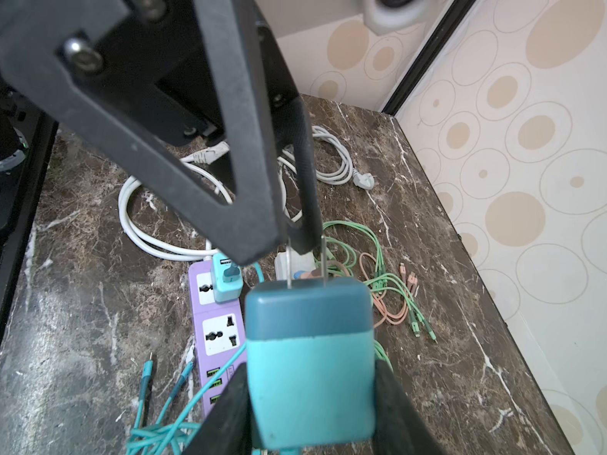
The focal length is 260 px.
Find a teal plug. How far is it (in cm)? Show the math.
Position in the image: (225, 271)
Endpoints: (212, 278), (241, 276)
Size in the image = √((241 - 212)² + (278 - 276)²) = 29 px
Physical size ≈ 2.9 cm
Distance = focal length · physical size / size in the image = 260 · 2.9 / 29 = 26.0 cm
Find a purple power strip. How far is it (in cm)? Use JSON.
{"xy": [218, 319], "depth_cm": 27.9}
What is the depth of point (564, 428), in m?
0.46
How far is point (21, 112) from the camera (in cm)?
32.6
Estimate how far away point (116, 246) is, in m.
0.30
